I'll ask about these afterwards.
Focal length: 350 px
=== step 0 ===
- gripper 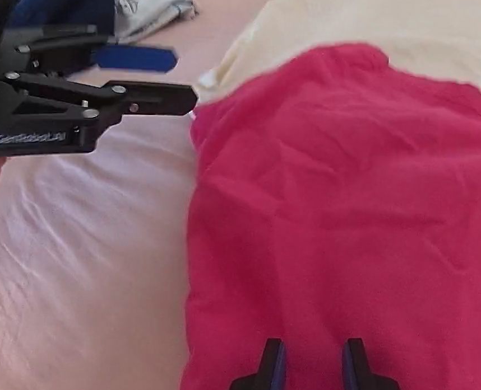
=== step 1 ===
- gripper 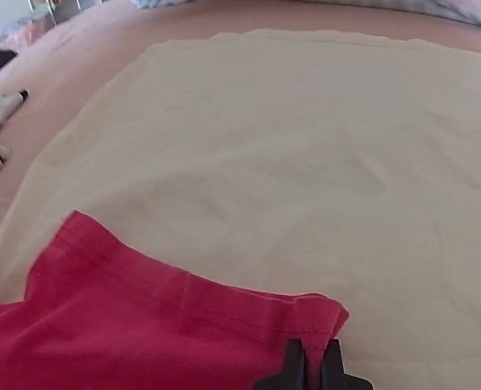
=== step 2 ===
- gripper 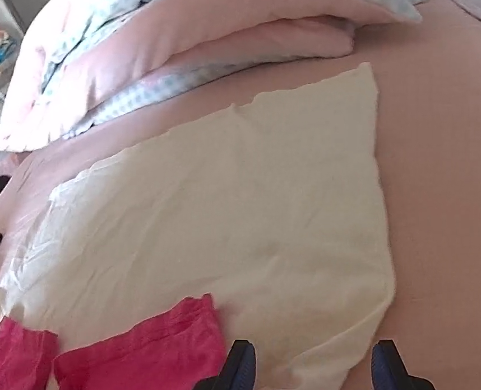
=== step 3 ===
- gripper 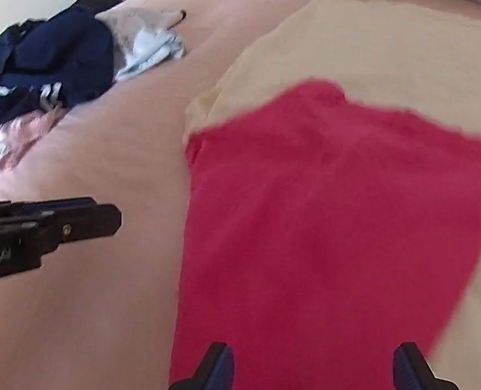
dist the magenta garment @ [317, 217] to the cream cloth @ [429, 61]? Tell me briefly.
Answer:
The distance is about 0.232 metres.
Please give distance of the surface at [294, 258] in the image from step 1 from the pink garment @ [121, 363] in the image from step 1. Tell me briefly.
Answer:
Around 0.085 metres.
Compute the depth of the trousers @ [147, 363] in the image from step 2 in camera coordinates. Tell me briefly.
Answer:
0.179 metres from the camera.
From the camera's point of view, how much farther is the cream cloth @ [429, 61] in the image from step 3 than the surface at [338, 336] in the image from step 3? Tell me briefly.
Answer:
0.153 metres farther.
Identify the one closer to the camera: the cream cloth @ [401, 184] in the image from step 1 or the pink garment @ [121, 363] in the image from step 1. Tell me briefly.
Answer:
The closer one is the pink garment.
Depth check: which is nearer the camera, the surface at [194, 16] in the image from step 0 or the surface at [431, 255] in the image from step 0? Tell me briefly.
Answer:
Going with the surface at [431, 255] in the image from step 0.
